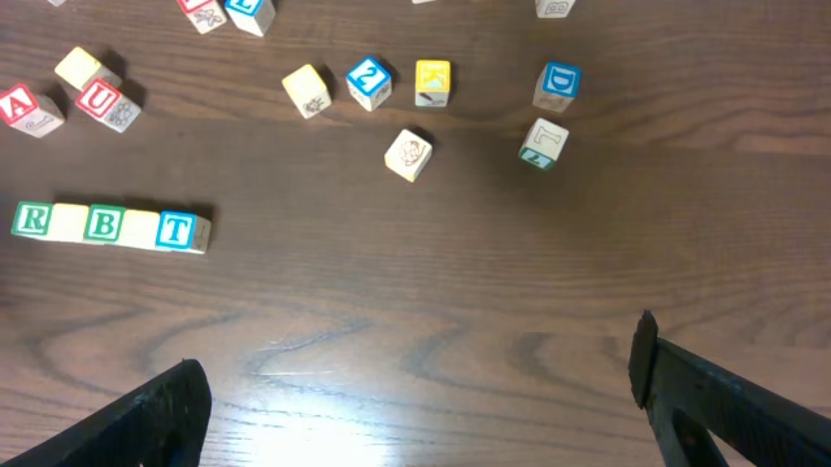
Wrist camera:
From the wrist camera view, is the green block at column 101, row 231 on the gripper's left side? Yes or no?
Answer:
Yes
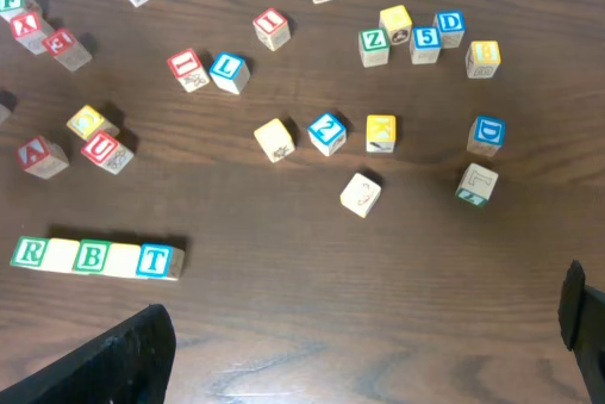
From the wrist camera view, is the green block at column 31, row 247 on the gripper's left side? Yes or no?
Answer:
Yes
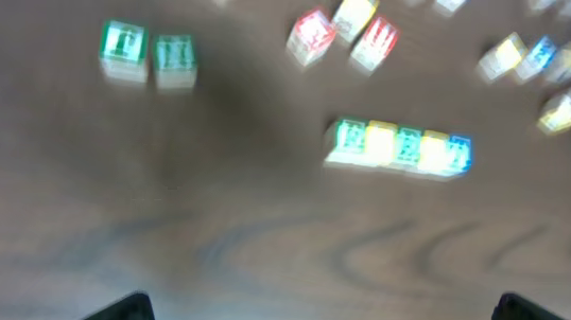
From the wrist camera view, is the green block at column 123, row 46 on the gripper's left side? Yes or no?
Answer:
Yes
